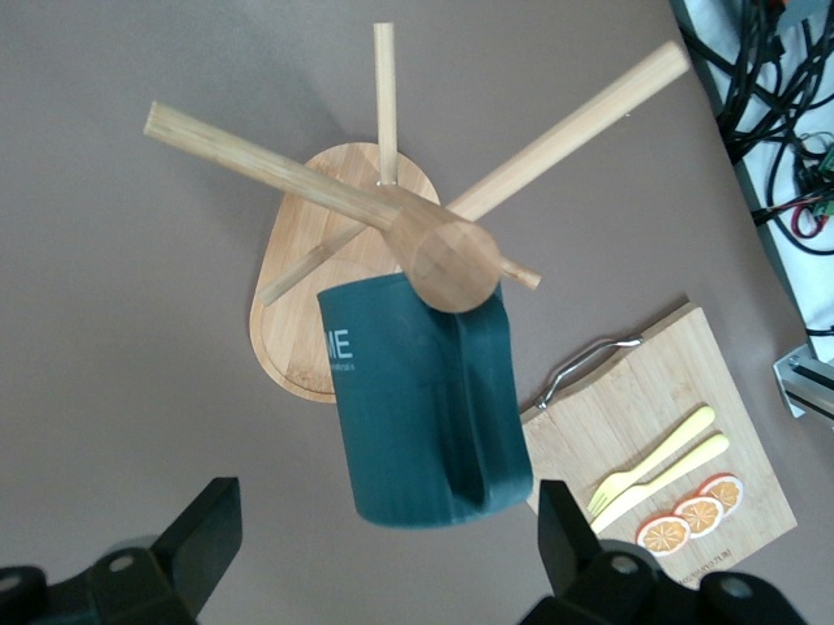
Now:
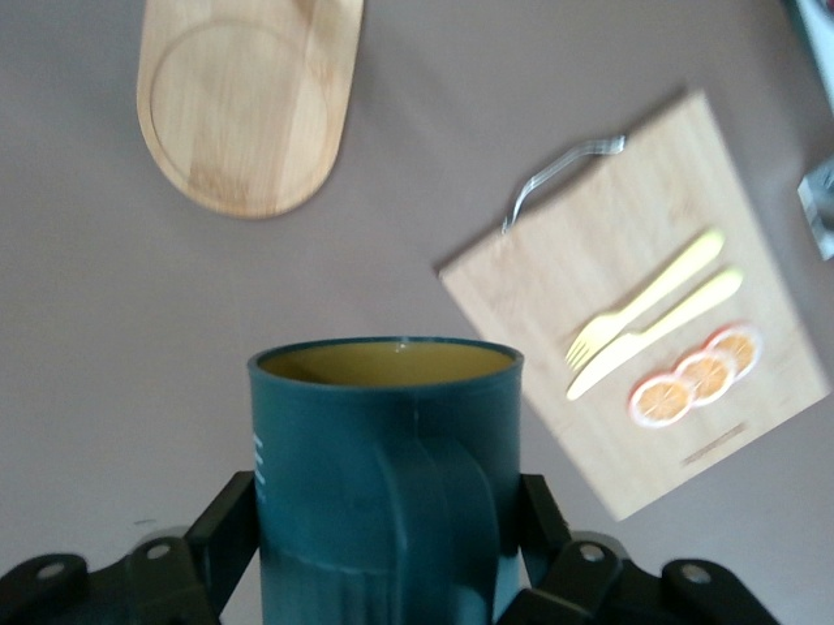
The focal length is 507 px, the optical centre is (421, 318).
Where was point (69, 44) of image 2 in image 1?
[198, 273]
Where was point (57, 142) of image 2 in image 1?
[177, 345]
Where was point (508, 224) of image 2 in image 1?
[545, 402]
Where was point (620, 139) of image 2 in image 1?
[636, 338]
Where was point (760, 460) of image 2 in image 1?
hidden
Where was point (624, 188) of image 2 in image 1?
[638, 375]
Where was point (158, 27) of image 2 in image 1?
[274, 264]
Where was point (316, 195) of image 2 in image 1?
hidden
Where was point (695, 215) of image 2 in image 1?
[693, 393]
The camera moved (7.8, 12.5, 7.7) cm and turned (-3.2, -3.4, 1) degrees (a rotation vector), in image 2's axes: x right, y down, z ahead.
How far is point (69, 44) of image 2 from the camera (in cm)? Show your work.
Same point in image 1: (198, 273)
Lens distortion: small
Without the rotation = (198, 273) rotated by (3.2, 3.4, -1) degrees = (231, 249)
Disparity in y = 249 - 44 = 205 px
Pixels from centre = 249 - 318 = -69 px
Depth = (focal length * move down - pixels from centre * move ahead) / disparity = (507 * 12.5 - (-69) * 7.7) / 205 = (6337.5 - (-531.3)) / 205 = 6868.8 / 205 = 33.5 cm
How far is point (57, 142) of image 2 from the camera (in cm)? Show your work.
Same point in image 1: (177, 345)
Lens distortion: small
Without the rotation = (177, 345) rotated by (3.2, 3.4, -1) degrees = (214, 320)
Disparity in y = 320 - 142 = 178 px
Pixels from centre = 320 - 318 = 2 px
Depth = (focal length * move down - pixels from centre * move ahead) / disparity = (507 * 12.5 - 2 * 7.7) / 178 = (6337.5 - 15.4) / 178 = 6322.1 / 178 = 35.5 cm
